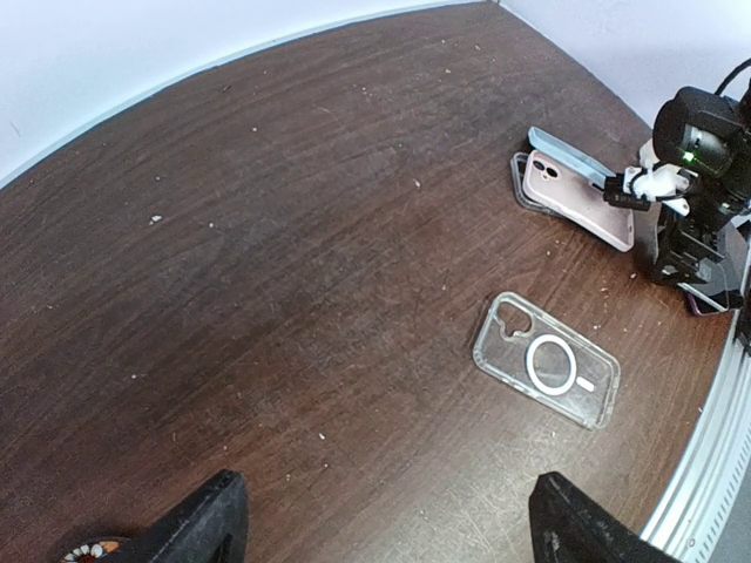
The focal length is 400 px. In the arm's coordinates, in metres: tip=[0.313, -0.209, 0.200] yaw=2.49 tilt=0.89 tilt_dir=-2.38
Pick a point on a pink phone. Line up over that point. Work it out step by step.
Pink phone: pixel (552, 184)
Spot straight below the gripper: (340, 480)
Error right in the picture ≈ 0.216 m
Error up in the picture ≈ 0.293 m
Picture right, in the arm's axes = (cos(yaw), sin(yaw)) = (cos(2.49), sin(2.49)) = (-0.795, 0.606)
Picture up, in the arm's axes = (-sin(yaw), cos(yaw)) = (-0.606, -0.795)
Move = error right × picture right + error up × picture up = 0.216 × (-0.795, 0.606) + 0.293 × (-0.606, -0.795) = (-0.349, -0.102) m
Goal = tip + move = (0.313, -0.209) + (-0.349, -0.102) = (-0.036, -0.311) m
Distance to move = √((-0.349)² + (-0.102)²) = 0.364 m
Lined up before the move (within 0.02 m)? 0.364 ≥ 0.02, so no
